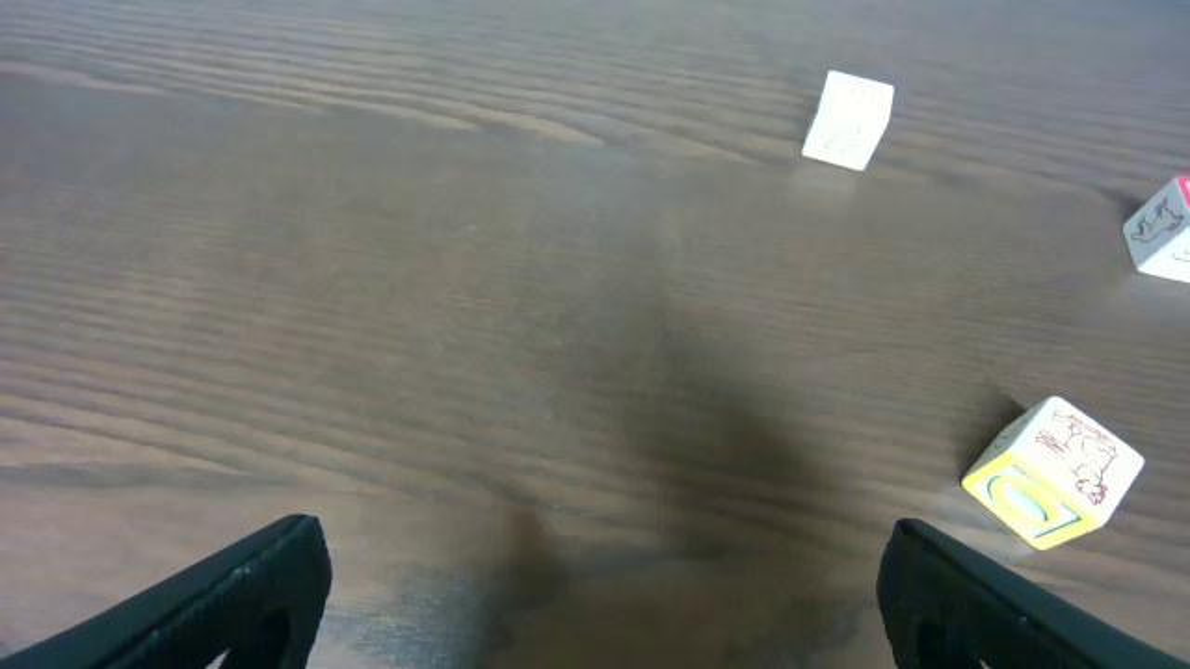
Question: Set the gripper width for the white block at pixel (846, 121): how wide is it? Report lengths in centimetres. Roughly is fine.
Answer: 3 cm

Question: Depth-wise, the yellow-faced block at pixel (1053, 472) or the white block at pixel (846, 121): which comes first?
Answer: the yellow-faced block

